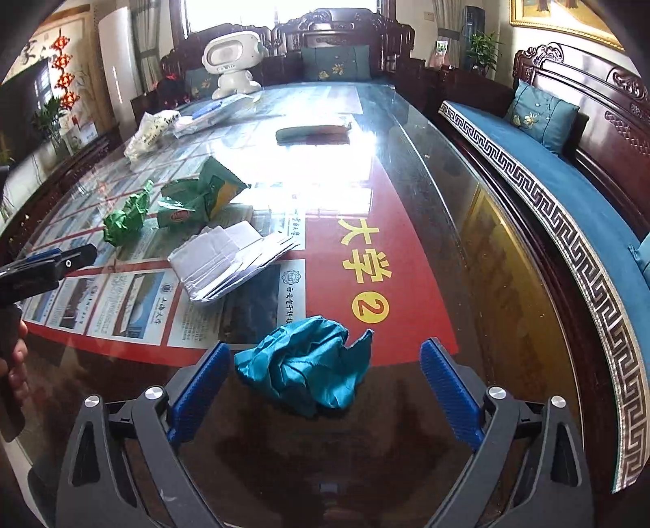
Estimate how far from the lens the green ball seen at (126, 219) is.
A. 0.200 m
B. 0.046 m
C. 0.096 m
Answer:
A.
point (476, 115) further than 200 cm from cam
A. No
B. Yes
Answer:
A.
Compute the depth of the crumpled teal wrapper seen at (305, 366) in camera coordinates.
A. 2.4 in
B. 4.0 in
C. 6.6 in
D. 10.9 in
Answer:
B.
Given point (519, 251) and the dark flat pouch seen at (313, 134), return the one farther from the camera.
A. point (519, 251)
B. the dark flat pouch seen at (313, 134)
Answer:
B.
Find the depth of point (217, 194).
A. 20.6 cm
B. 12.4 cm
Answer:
A.
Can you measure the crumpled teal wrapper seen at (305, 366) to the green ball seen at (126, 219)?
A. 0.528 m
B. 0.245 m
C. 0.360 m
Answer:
B.
